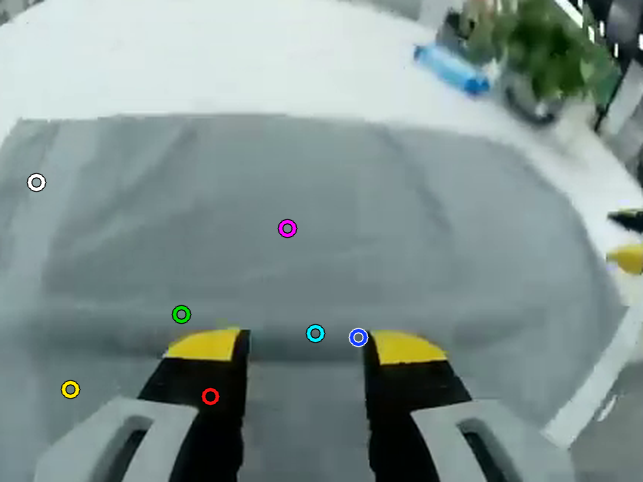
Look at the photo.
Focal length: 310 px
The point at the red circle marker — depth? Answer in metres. 0.072 metres.
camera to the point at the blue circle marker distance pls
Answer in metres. 0.198 metres.
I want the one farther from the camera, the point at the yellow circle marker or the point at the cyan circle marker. The point at the cyan circle marker.
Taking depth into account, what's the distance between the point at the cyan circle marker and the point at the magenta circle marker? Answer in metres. 0.085 metres.
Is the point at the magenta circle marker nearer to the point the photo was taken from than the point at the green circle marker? No.
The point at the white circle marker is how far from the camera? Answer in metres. 0.165 metres.
